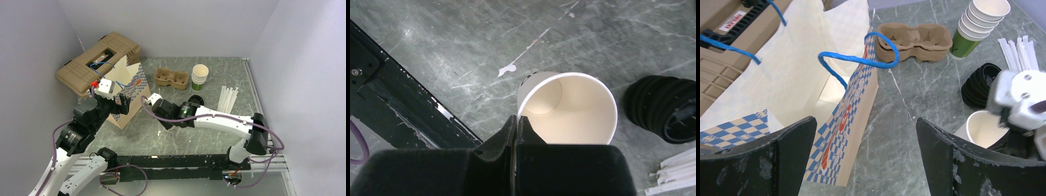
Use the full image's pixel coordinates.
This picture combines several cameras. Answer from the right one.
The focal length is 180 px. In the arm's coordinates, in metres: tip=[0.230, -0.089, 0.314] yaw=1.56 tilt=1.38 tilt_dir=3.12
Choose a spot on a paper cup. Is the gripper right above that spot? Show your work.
Paper cup: at (981, 128)
Spot straight below the gripper: (864, 167)
Offset right in the image ≈ 0.228 m
Offset up in the image ≈ 0.058 m
Image right, in the arm's axes = (cos(yaw), sin(yaw)) = (cos(1.56), sin(1.56)) = (0.011, 1.000)
Image up, in the arm's axes = (-sin(yaw), cos(yaw)) = (-1.000, 0.011)
Move = offset right × image right + offset up × image up = 0.228 × (0.011, 1.000) + 0.058 × (-1.000, 0.011) = (-0.055, 0.229) m
Goal = tip + move = (0.230, -0.089) + (-0.055, 0.229) = (0.175, 0.140) m
Distance to move = √((-0.055)² + 0.229²) = 0.236 m
Lined up (within 0.02 m)? 0.236 ≥ 0.02, so no
